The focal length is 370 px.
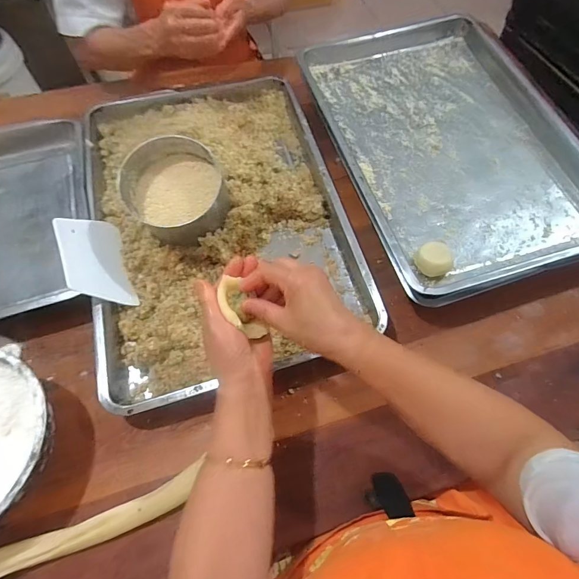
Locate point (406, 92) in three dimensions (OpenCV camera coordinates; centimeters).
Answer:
(24.4, -40.4, 76.3)

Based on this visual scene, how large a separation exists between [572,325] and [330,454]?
42.2cm

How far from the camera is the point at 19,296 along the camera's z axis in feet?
2.020

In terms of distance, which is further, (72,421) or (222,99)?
(222,99)

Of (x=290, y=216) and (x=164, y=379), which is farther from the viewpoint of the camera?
(x=290, y=216)

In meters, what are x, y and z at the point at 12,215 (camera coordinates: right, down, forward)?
(-0.475, -0.126, 0.705)

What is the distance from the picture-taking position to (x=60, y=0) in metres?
0.724

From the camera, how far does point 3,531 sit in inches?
18.45

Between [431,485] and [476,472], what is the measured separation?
0.445 feet

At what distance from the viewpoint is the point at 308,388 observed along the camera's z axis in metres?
0.524

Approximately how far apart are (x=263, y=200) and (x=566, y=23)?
74.8 centimetres

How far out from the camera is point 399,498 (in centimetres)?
40.7

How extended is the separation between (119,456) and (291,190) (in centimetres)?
47.5

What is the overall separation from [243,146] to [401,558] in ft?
2.162

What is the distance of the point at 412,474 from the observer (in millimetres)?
462

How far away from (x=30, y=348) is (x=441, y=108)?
82.3 centimetres

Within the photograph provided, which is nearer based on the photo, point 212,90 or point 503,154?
point 503,154

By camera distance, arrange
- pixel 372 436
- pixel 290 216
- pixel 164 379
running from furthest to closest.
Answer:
pixel 290 216, pixel 164 379, pixel 372 436

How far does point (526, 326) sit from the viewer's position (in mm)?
538

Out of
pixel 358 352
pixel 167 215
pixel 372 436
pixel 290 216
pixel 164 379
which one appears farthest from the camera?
pixel 290 216

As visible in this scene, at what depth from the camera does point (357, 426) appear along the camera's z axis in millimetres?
492

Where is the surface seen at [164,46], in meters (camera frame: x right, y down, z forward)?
(-0.204, -0.405, 0.667)

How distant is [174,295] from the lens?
0.582m
